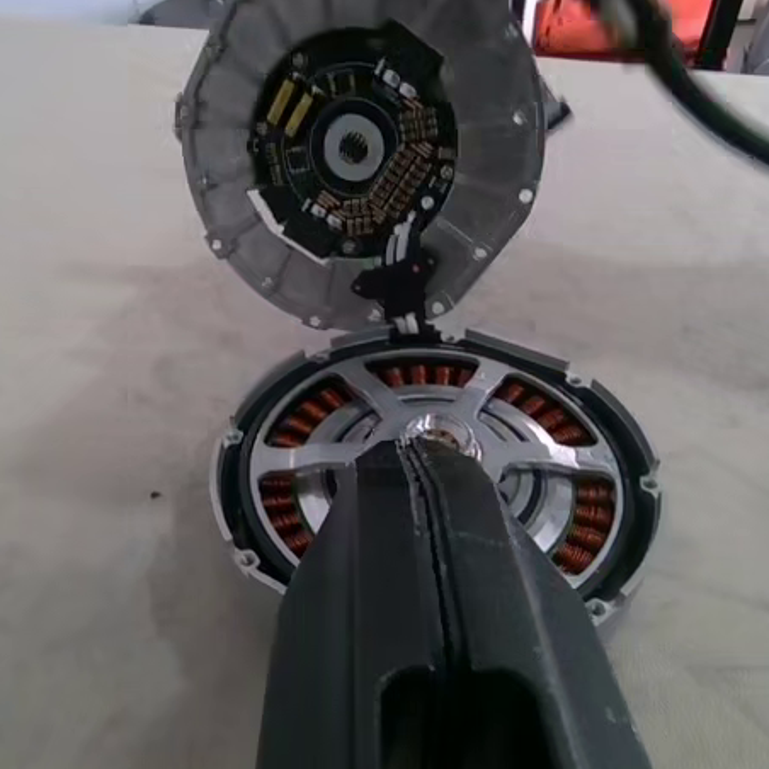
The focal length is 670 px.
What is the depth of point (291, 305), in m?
0.177
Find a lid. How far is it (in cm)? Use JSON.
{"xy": [363, 130], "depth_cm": 15.5}
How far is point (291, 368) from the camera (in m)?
0.157
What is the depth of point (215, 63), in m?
0.147
